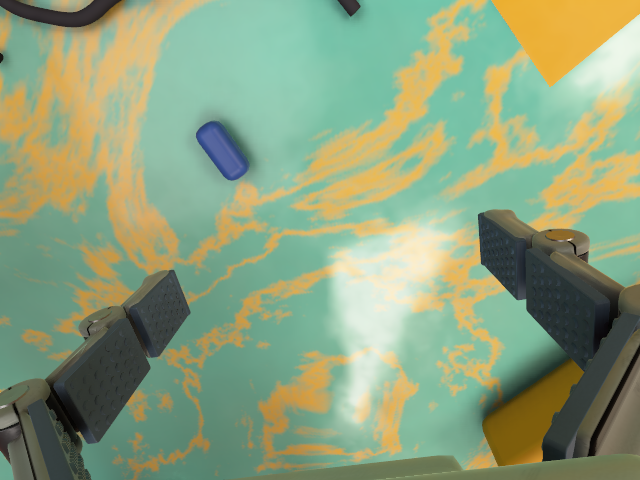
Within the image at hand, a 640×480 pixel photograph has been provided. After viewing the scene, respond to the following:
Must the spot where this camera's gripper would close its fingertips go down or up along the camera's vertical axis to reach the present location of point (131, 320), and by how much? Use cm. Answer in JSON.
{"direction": "down", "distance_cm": 2.0}

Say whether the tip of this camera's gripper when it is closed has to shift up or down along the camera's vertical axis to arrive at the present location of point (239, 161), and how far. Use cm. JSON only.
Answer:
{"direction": "up", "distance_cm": 8.8}

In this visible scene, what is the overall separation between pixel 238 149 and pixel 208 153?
1.14 inches

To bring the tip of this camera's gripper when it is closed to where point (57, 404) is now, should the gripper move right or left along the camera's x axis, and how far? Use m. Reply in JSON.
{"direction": "left", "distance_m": 0.079}

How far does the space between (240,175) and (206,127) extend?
5.4 centimetres

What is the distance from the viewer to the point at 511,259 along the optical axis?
0.430ft

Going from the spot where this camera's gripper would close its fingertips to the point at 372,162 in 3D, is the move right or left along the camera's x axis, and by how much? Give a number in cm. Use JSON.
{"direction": "right", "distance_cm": 5.2}

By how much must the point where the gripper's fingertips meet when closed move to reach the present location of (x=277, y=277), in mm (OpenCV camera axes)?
(-52, 32, 264)

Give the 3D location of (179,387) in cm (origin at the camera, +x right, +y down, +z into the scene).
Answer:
(-19.1, 20.1, 50.3)

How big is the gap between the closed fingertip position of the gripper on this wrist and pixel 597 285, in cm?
10.2

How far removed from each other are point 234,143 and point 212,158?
0.026m

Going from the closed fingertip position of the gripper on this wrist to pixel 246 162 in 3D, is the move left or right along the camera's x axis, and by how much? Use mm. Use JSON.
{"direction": "left", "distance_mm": 75}

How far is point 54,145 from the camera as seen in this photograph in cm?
38.5

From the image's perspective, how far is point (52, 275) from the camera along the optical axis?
17.49 inches

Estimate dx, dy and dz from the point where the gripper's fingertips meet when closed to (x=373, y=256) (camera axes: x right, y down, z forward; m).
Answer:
(0.059, 0.007, 0.249)

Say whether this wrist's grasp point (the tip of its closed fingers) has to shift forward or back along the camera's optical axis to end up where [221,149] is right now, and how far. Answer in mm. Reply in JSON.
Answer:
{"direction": "forward", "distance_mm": 183}

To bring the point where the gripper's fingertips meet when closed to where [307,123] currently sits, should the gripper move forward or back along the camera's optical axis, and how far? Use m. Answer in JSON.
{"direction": "forward", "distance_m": 0.198}

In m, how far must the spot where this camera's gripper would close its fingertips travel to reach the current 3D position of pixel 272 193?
0.240

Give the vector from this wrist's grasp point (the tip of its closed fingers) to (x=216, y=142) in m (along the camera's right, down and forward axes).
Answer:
(-0.100, -0.104, 0.180)

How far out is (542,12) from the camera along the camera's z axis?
0.325 metres
